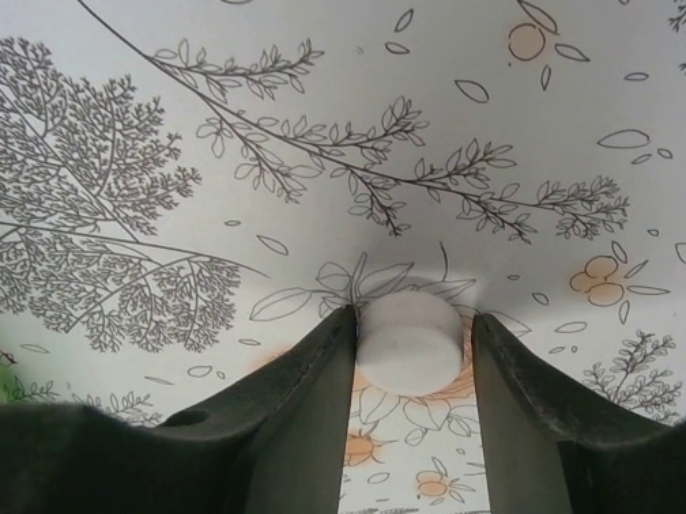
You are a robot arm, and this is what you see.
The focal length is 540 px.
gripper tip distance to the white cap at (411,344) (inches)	0.4
